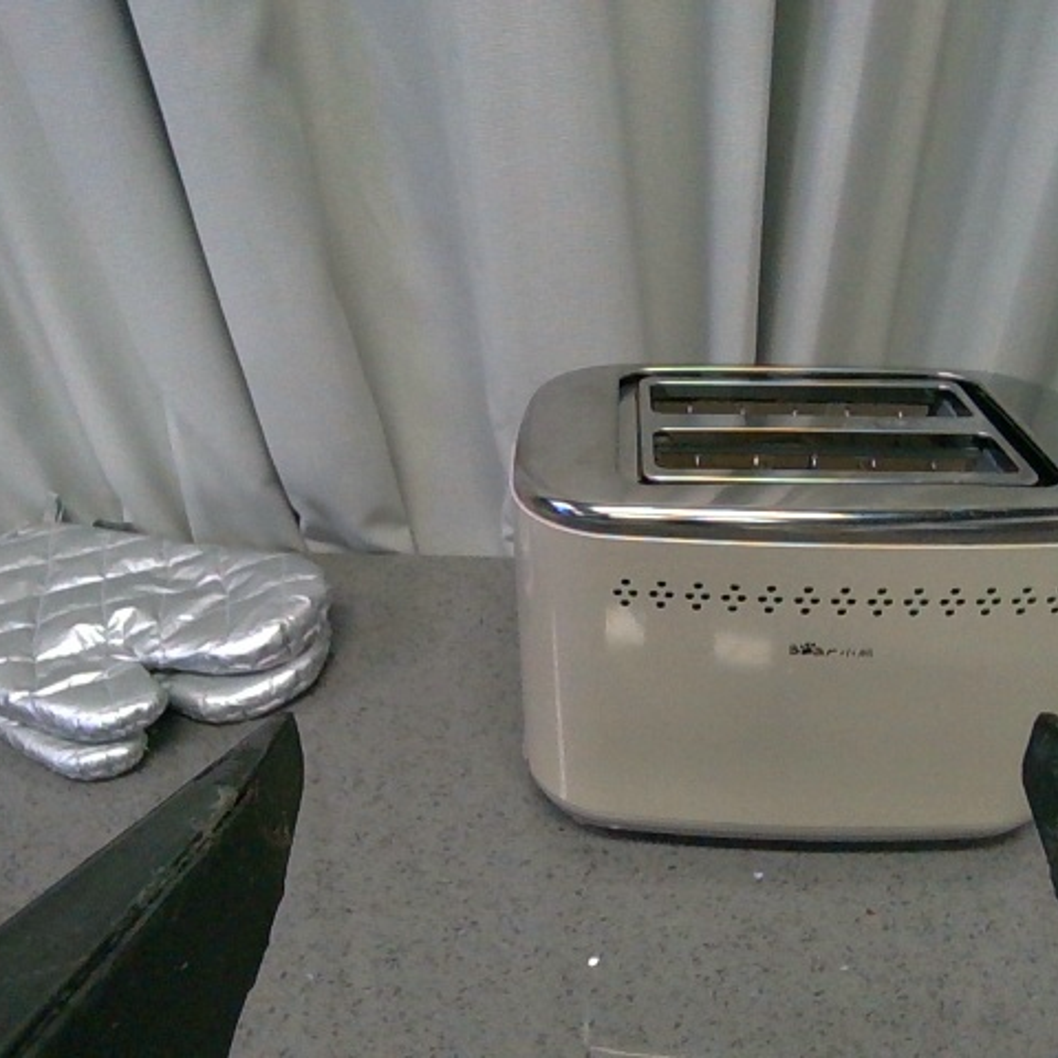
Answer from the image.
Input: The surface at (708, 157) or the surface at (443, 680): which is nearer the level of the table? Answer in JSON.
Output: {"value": "surface at (443, 680)"}
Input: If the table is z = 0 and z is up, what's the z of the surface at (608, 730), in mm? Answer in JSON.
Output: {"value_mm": 74}
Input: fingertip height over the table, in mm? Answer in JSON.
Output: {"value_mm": 260}
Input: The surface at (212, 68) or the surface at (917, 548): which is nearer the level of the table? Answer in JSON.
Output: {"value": "surface at (917, 548)"}
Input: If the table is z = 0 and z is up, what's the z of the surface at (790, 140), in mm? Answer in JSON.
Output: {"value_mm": 268}
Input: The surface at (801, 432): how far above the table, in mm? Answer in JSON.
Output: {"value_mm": 180}
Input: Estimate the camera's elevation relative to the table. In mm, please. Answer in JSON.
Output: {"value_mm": 331}
